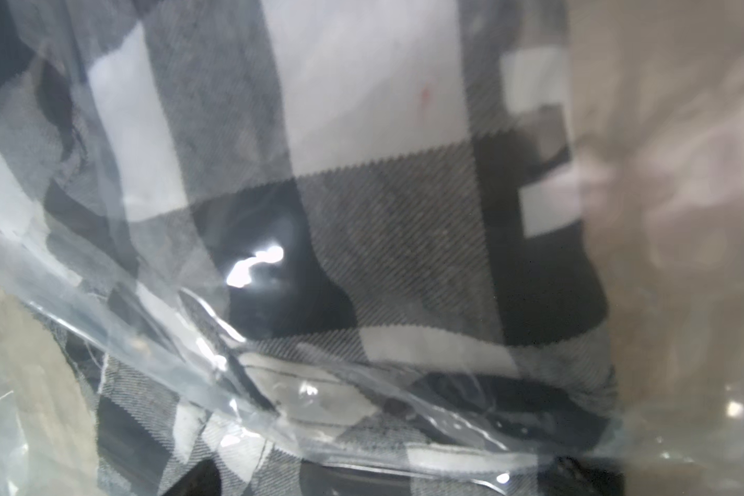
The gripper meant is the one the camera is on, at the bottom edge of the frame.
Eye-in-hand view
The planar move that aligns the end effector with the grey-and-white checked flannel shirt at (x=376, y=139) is 2 millimetres to the left and 81 millimetres up.
